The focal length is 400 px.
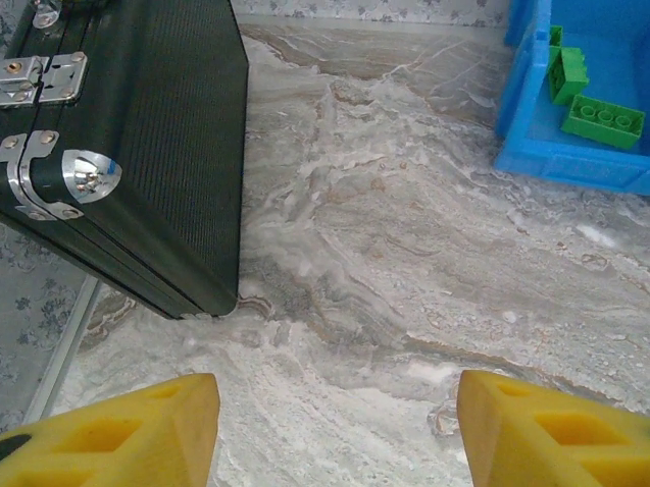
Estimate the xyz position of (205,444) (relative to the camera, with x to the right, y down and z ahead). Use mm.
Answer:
(-26, 43, 86)

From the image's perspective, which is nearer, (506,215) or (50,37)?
(50,37)

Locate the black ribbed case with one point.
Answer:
(162, 152)

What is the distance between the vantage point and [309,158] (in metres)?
0.410

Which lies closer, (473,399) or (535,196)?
(473,399)

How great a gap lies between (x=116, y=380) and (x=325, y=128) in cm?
30.6

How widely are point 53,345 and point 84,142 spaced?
31.8 centimetres

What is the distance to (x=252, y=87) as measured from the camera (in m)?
0.459

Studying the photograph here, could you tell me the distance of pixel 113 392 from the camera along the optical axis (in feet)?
1.070

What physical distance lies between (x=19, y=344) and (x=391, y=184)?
36.9 centimetres

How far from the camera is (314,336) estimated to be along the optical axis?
33.3 centimetres

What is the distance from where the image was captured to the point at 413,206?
37.8 cm

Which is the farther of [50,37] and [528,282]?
[528,282]

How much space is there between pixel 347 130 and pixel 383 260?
0.496 feet

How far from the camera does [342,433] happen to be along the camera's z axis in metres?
0.300

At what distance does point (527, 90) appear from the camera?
1.001 ft

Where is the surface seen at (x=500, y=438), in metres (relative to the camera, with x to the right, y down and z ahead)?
(0.031, 0.035, 0.070)

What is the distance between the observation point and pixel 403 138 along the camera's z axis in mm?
412
